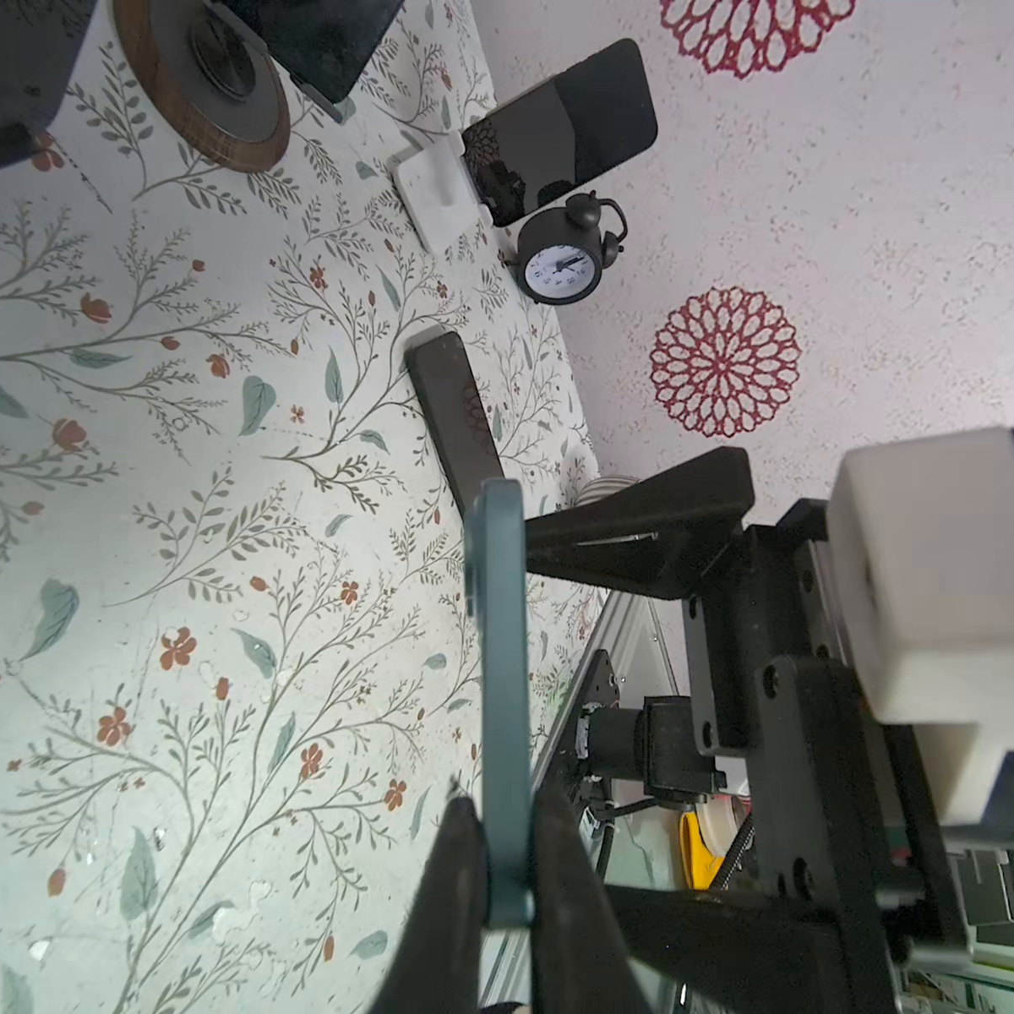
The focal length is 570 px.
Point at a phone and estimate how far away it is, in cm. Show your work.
Location: (580, 124)
Edges: (475, 182), (648, 86)
Size in the image = √((648 - 475)² + (182 - 86)²) = 198 px
Real size ≈ 14.7 cm
Distance = focal length × real size / size in the image = 570 × 14.7 / 198 = 42.3 cm
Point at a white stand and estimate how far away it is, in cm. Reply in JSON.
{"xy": [433, 181], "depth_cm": 46.4}
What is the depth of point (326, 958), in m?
0.300
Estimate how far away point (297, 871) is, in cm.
29.2
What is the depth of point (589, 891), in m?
0.069
